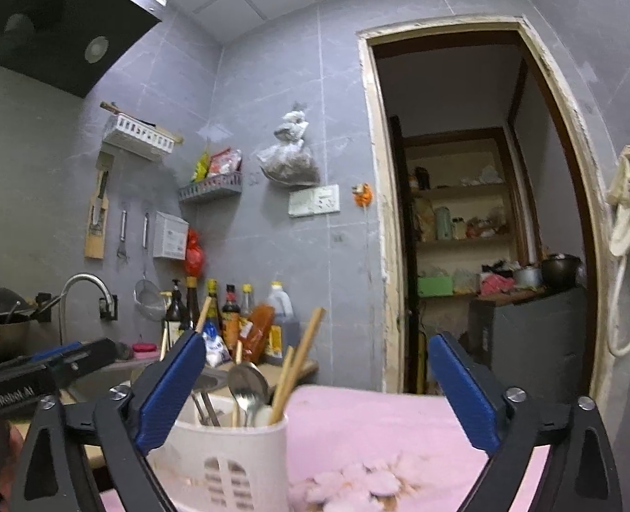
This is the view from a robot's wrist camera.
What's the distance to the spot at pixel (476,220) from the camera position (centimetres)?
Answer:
184.8
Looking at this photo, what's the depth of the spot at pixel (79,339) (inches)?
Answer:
24.0
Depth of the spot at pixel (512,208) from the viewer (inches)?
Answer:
64.6
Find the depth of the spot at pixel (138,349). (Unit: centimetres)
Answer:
76.8
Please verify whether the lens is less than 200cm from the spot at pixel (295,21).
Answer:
Yes
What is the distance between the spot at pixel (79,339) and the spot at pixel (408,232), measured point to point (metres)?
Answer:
1.615
